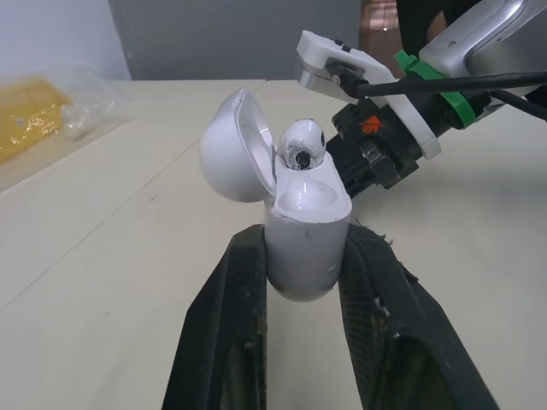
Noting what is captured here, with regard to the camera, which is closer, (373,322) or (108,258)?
(373,322)

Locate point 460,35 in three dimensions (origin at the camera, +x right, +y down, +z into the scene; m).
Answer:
(0.112, -0.103, 0.198)

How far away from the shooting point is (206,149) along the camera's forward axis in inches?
2.93

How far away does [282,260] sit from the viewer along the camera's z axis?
81 mm

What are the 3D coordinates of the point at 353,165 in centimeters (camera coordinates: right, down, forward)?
(5.0, -2.6, 21.0)

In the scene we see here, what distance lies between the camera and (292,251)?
7.8 cm

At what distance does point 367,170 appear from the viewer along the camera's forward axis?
0.683 feet

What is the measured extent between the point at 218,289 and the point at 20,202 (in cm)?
37.6

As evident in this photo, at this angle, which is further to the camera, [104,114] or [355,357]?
[104,114]

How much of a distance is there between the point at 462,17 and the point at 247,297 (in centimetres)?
23.1

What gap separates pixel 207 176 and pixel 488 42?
0.647 ft

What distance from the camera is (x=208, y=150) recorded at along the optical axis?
74mm

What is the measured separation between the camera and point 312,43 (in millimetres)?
186

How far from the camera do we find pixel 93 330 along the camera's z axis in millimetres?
205

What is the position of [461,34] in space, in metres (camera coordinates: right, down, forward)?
(0.113, -0.103, 0.197)

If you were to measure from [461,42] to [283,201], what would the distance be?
0.619 feet

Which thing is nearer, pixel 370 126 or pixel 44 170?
pixel 370 126

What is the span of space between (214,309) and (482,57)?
0.212 metres

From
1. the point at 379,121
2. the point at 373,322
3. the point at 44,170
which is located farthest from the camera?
the point at 44,170

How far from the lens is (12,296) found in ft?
0.762

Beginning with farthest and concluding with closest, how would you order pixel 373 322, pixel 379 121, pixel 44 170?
pixel 44 170
pixel 379 121
pixel 373 322

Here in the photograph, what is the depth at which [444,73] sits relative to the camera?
0.199 metres

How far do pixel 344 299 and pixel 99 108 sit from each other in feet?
1.805
